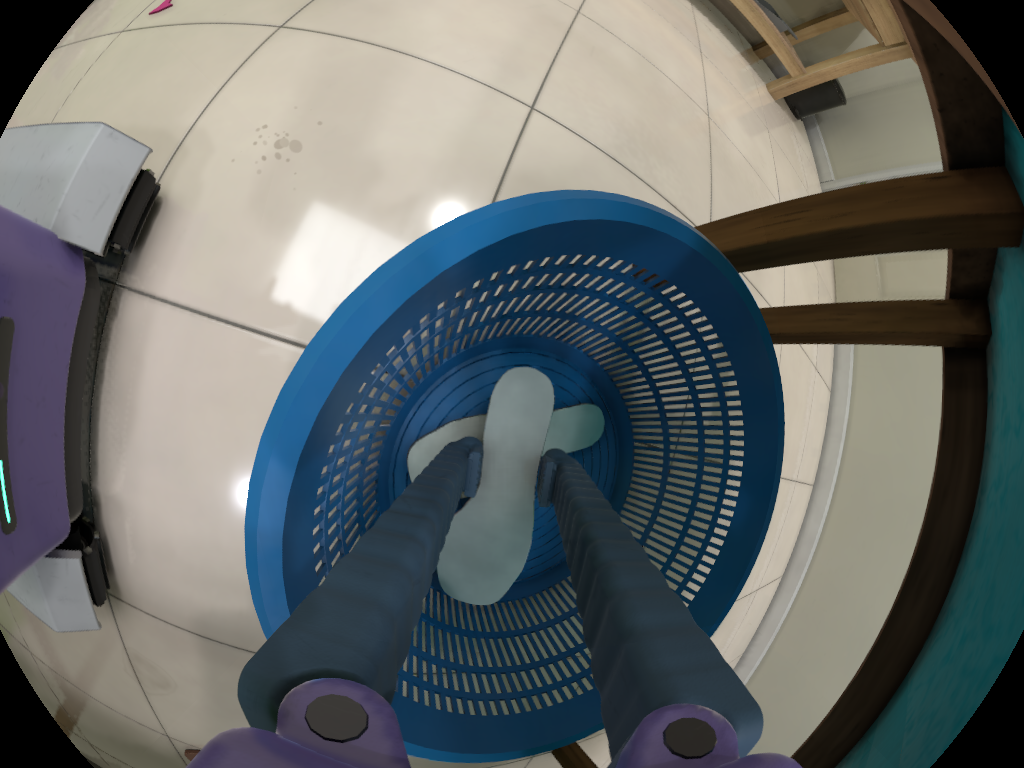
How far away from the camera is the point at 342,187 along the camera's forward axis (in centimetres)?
28.5

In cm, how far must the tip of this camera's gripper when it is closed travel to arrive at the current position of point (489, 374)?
11.4

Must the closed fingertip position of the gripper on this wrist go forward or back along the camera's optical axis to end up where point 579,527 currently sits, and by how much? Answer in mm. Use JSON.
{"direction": "back", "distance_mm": 145}

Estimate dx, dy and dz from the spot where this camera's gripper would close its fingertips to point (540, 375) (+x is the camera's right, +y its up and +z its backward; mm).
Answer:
(26, 84, -5)

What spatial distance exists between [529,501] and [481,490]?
4.5 centimetres

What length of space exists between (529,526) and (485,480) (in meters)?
0.060

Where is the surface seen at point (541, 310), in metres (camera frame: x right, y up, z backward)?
(0.027, 0.067, -0.306)

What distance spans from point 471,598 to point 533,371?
9.27 inches

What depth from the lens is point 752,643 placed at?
3.018 ft

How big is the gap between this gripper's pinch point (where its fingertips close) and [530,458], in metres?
0.021

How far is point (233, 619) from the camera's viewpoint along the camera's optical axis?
0.243 m

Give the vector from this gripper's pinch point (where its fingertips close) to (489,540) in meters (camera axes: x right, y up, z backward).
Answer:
(-0.020, -0.071, -0.004)

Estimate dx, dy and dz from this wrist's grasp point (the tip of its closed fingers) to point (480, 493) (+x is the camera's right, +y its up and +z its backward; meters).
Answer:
(-0.027, -0.023, -0.005)

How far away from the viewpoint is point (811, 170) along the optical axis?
101.8cm

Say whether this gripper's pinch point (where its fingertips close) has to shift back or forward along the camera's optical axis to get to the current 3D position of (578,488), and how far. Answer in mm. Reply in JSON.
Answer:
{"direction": "back", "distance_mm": 94}

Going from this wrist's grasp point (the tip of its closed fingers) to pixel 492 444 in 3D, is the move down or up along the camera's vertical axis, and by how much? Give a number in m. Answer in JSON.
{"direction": "up", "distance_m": 0.023}

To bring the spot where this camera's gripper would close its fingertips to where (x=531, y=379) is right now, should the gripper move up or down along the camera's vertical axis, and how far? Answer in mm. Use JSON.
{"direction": "up", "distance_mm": 80}

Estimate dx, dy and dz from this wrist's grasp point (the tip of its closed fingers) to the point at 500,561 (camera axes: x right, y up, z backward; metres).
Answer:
(-0.010, -0.094, -0.004)

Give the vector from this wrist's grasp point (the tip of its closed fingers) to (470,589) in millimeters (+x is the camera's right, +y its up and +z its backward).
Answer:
(-40, -129, -4)

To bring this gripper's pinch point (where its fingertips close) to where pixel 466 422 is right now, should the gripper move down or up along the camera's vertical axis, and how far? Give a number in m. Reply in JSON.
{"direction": "up", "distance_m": 0.037}
